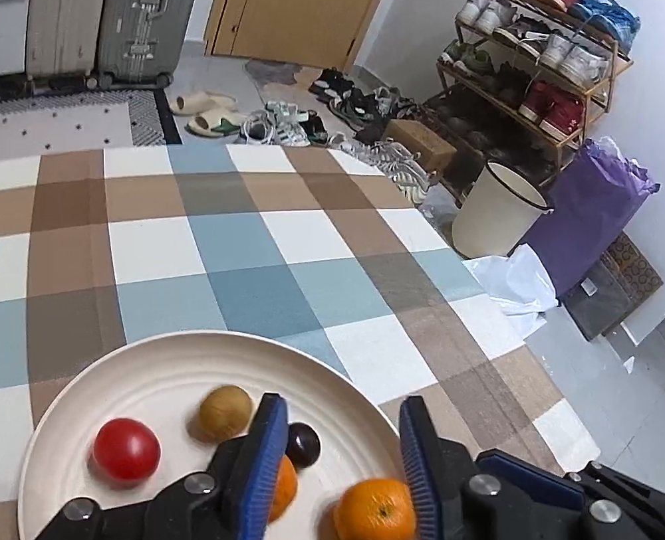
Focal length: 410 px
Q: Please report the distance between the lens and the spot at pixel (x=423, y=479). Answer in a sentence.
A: It's 0.3 ft away.
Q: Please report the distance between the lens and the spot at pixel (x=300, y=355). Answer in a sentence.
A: It's 0.9 ft away.
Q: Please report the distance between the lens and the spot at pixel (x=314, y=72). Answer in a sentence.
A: It's 8.3 ft away.
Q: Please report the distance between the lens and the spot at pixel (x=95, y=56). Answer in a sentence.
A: It's 4.7 ft away.
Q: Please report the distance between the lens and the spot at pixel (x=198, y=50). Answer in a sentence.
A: It's 7.1 ft away.
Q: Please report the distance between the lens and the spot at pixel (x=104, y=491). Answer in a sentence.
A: It's 0.6 ft away.
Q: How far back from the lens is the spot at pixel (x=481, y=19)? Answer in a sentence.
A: Its depth is about 4.8 ft.
